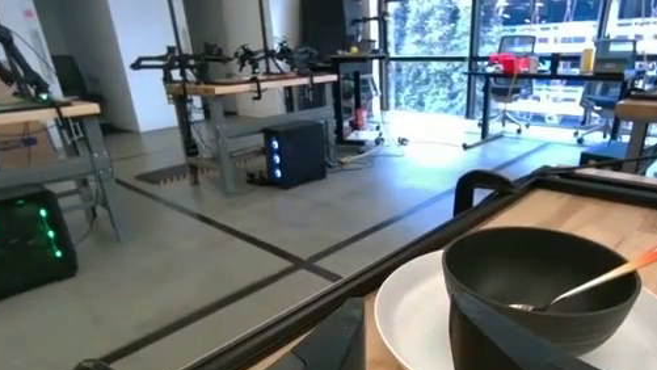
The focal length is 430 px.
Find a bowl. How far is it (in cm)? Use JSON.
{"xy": [512, 264], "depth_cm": 39.0}
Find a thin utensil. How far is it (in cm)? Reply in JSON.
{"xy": [652, 257], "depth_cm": 31.7}
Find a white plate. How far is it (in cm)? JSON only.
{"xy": [648, 356], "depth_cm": 33.6}
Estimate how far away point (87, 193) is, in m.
2.609
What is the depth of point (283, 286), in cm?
202.0
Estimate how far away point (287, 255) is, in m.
2.311
